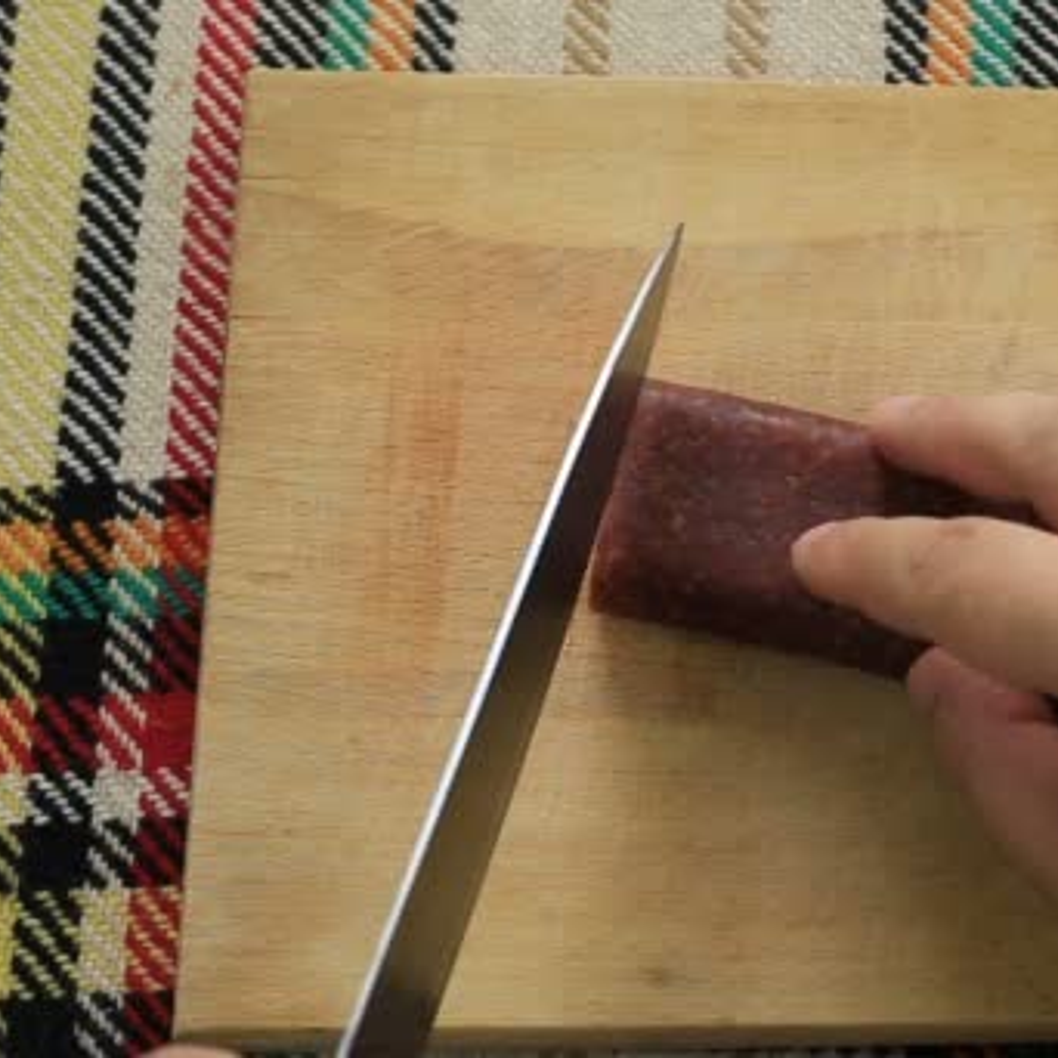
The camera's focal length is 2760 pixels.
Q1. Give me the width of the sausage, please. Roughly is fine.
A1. About 44 mm, judging by the image.

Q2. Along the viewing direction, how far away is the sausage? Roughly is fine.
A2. The depth is 519 mm.

